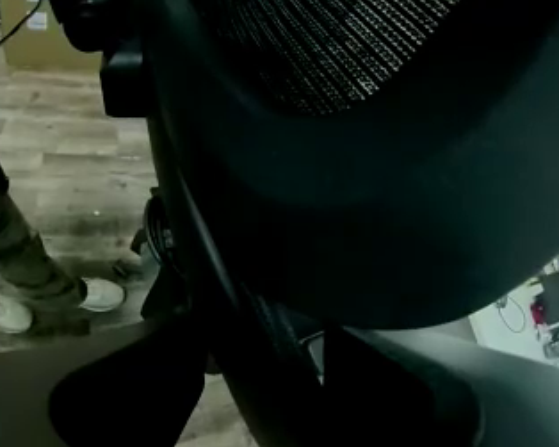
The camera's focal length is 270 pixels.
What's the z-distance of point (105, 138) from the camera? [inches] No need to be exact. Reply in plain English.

As far as I can tell, point (105, 138) is 43 inches from the camera.

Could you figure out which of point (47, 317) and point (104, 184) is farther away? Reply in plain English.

Of the two, point (47, 317) and point (104, 184), the farther is point (104, 184).

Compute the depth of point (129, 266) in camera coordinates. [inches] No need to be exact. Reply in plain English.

From where the picture was taken, point (129, 266) is about 38 inches away.

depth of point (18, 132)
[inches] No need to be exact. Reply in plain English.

The distance between the camera and point (18, 132) comes out to 34 inches.

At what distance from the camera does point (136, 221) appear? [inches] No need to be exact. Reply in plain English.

In camera coordinates, point (136, 221) has a depth of 41 inches.

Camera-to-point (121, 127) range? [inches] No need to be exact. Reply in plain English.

The depth of point (121, 127) is 46 inches.

